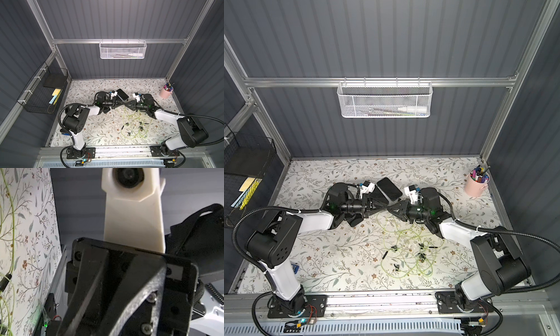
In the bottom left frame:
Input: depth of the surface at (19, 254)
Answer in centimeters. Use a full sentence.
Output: The surface at (19, 254) has a depth from the camera of 38.1 centimeters.
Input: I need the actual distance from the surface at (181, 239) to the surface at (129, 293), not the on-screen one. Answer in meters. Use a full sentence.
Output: Measured point to point, the surface at (181, 239) and the surface at (129, 293) are 0.119 meters apart.
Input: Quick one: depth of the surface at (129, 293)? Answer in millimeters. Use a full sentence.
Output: The surface at (129, 293) has a depth from the camera of 128 millimeters.
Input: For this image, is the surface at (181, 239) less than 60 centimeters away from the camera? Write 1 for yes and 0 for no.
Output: 1
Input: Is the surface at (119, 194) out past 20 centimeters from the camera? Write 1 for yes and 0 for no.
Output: 0
